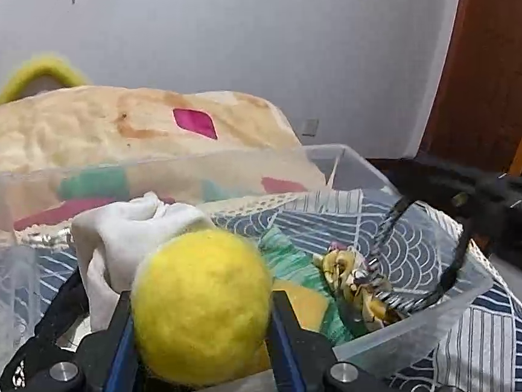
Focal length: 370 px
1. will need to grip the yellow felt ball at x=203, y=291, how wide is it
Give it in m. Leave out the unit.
0.039
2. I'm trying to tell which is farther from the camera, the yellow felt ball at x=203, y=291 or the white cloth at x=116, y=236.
white cloth
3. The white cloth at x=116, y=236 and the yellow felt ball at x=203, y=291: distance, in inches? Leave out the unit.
1.7
